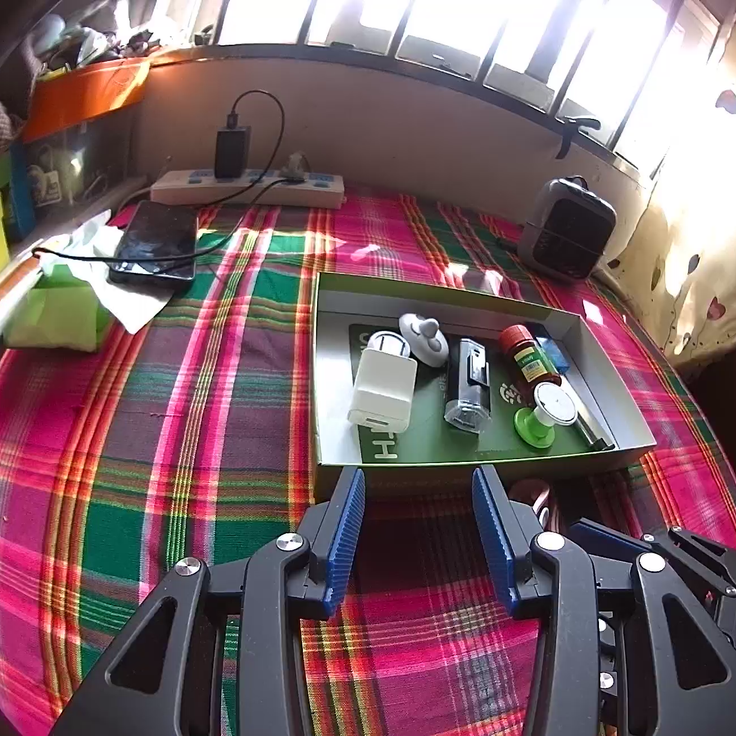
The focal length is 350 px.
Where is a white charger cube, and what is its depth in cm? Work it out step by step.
Position in the image: (383, 390)
Edges: (356, 376), (413, 387)
Size in pixels = √((413 − 356)² + (387 − 376)²) = 58 px
Physical size ≈ 3.3 cm
Depth = focal length × physical size / size in pixels = 350 × 3.3 / 58 = 19.9 cm
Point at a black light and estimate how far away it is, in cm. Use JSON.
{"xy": [470, 385], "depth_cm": 21.5}
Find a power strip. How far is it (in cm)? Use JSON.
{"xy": [246, 189], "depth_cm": 33.1}
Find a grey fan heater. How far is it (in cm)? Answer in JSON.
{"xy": [567, 229], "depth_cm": 39.0}
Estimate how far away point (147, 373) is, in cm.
17.2
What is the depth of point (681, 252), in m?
0.476
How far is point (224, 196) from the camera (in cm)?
32.9
